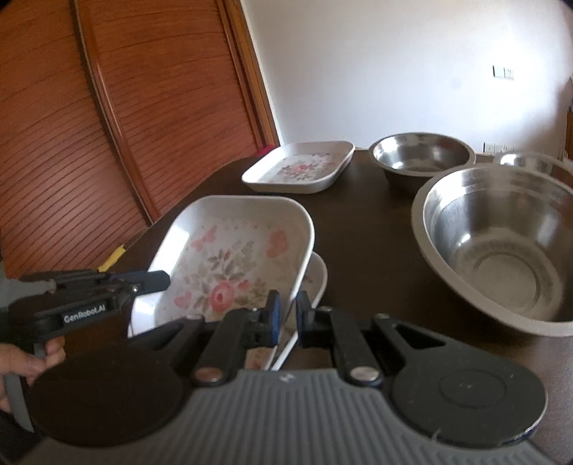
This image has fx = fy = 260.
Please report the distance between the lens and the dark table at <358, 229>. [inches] 9.9 in
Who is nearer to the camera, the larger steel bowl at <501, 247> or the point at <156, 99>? The larger steel bowl at <501, 247>
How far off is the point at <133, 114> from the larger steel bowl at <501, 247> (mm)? 901 mm
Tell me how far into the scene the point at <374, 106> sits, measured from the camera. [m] 1.681 m
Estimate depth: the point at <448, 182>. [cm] 17.5 cm
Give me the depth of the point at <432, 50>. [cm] 120.3 cm
